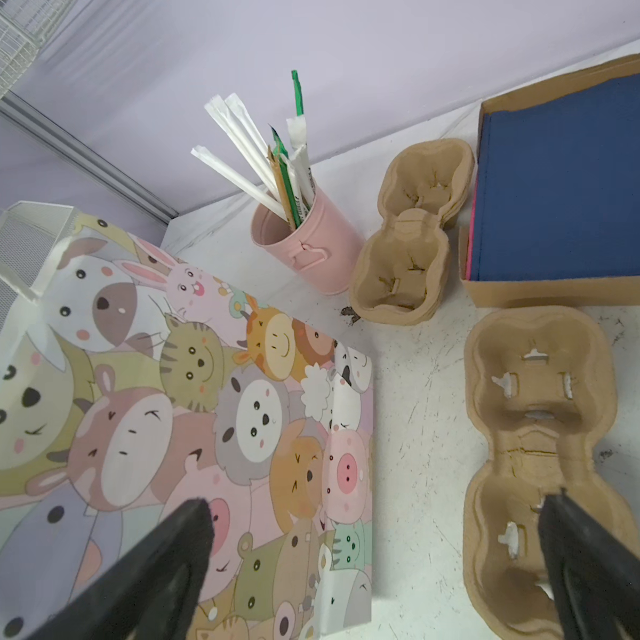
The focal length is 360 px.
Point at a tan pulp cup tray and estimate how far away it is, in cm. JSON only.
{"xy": [400, 276], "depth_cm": 41.1}
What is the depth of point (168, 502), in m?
0.199
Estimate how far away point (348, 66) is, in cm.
49.2
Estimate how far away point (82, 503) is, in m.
0.168
